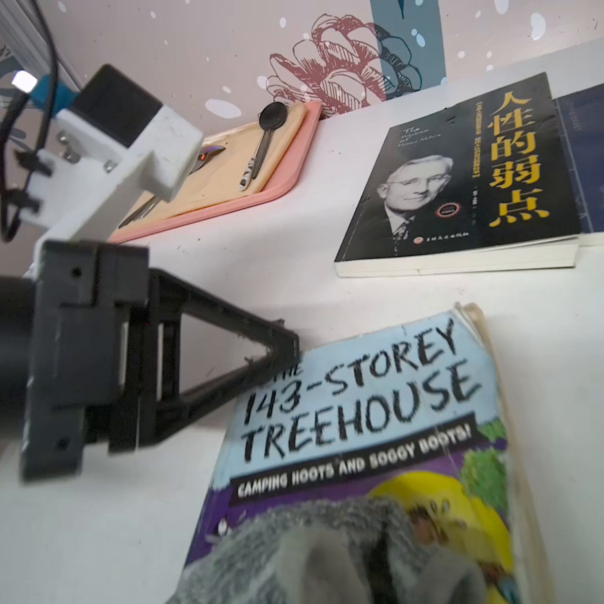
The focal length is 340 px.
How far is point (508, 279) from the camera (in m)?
0.184
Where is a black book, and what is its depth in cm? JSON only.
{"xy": [467, 194], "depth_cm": 22.1}
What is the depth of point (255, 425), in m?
0.162
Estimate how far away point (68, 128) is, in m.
0.137
